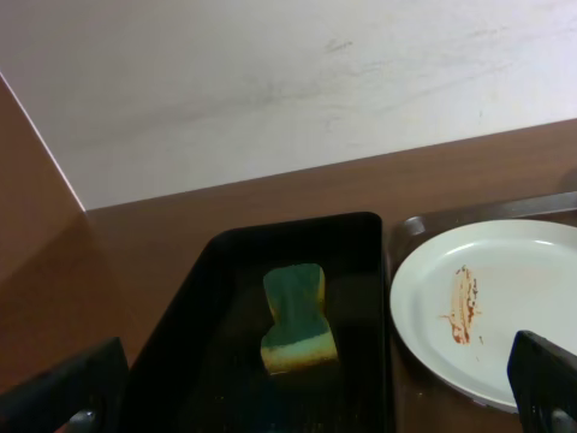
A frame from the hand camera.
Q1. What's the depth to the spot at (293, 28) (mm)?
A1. 541

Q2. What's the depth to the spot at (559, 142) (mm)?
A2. 486

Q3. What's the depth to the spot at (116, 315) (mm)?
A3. 446

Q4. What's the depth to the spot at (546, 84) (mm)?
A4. 512

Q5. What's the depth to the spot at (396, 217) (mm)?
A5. 449

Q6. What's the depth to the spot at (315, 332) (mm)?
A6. 299

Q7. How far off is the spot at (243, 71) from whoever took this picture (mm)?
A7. 586

